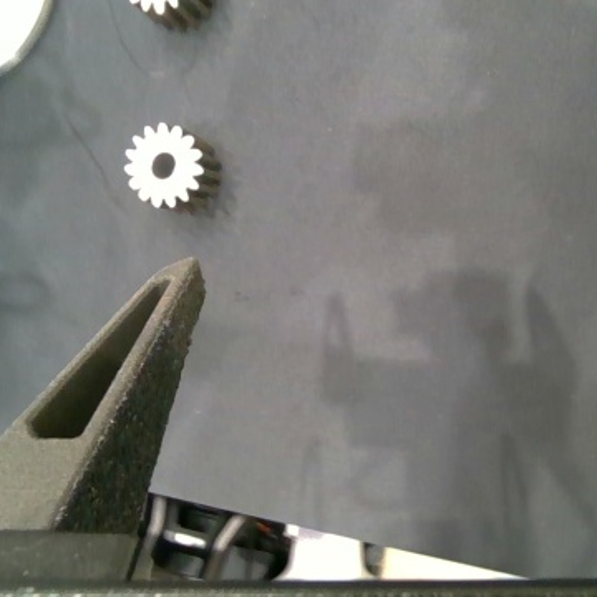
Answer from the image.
Edge to edge, how wide is the gear at (174, 166)? Use centimeters.
=> 4.4 cm
